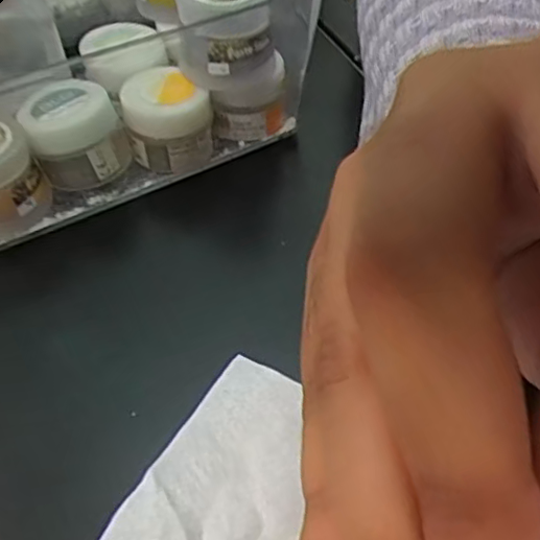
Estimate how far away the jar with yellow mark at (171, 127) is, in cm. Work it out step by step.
Opposite edges: (166, 66), (166, 174)
Actual span ~ 4.0 cm
Span in the image = 174 - 66 = 108 px
Focal length ~ 630 px
Distance = focal length * actual span / span in the image = 630 * 4.0 / 108 = 23.3 cm
